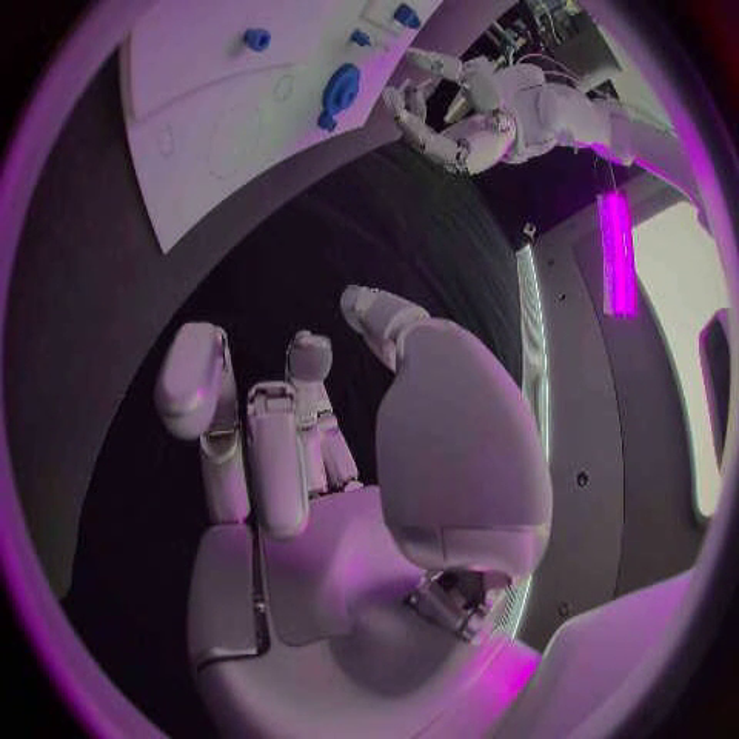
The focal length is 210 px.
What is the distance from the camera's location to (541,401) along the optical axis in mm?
1375

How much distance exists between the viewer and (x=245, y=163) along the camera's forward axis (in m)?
0.156

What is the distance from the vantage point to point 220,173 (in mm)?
134

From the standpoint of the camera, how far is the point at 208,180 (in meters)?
0.127

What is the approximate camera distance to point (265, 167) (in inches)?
7.46
